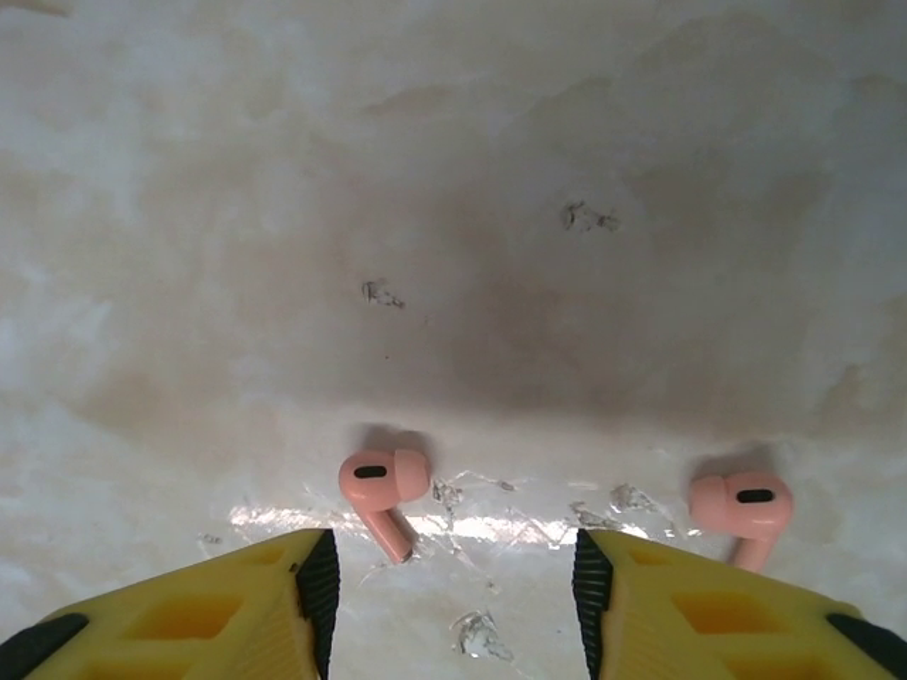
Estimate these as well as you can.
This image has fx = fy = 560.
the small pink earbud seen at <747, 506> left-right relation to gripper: right
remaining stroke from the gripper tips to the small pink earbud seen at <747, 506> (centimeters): 2.8
